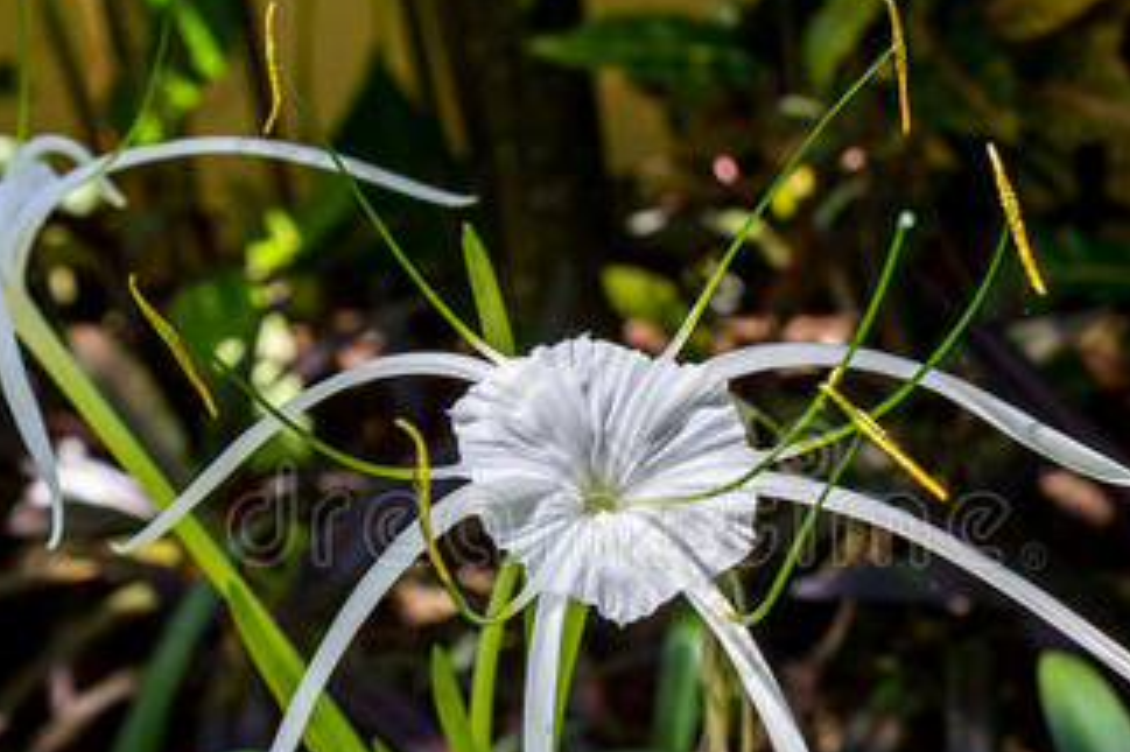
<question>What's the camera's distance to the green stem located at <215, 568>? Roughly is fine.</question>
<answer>~452 mm</answer>
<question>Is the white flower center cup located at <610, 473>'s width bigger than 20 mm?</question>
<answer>Yes</answer>
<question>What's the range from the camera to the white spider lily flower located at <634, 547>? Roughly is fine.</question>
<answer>~400 mm</answer>
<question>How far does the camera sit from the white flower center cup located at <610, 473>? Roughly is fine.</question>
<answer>~410 mm</answer>
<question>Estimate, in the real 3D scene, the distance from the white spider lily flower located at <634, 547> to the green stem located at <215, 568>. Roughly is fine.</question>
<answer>~85 mm</answer>
